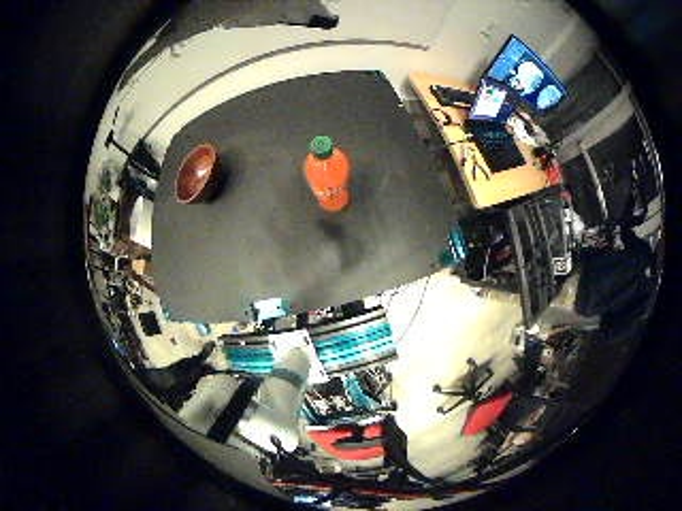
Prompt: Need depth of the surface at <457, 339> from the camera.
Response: 1089mm

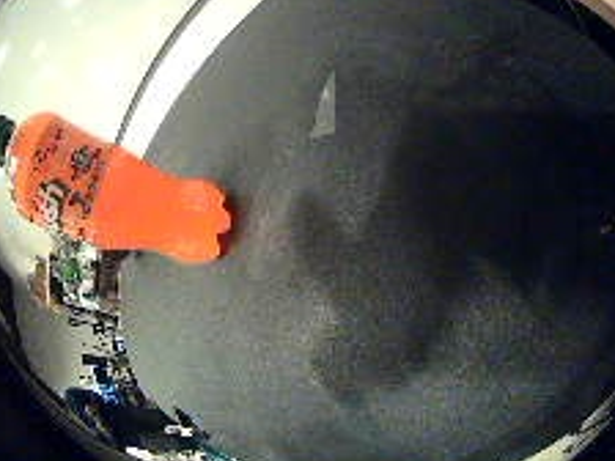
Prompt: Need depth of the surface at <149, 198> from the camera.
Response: 119mm

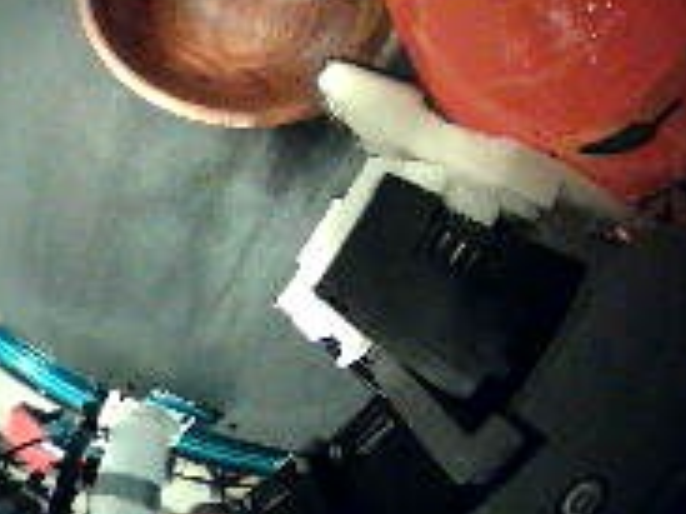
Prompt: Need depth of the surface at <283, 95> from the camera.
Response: 121mm

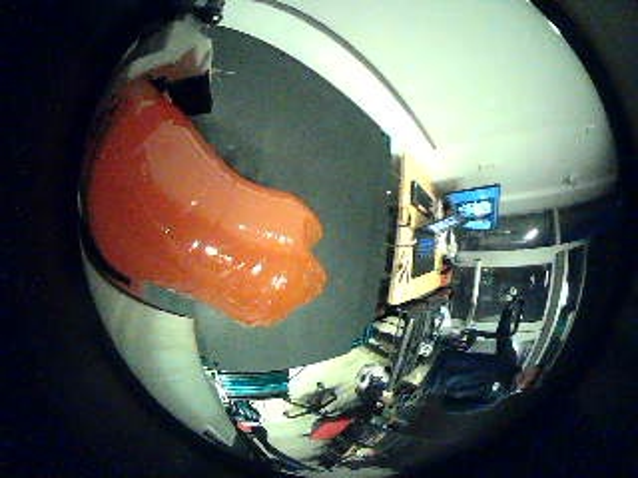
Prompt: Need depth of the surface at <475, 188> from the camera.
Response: 743mm

